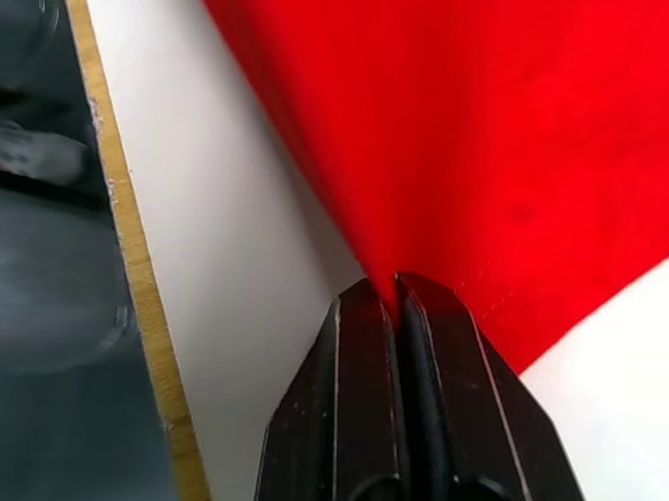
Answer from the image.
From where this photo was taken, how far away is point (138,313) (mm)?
That's 104 mm.
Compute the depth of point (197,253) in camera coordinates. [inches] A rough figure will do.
I'd say 4 in.
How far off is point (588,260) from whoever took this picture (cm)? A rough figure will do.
It's 10 cm away.
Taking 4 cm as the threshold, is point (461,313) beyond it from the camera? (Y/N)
Y
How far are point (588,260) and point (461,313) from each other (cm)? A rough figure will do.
They're about 4 cm apart.
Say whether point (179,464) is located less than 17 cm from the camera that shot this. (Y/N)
Y
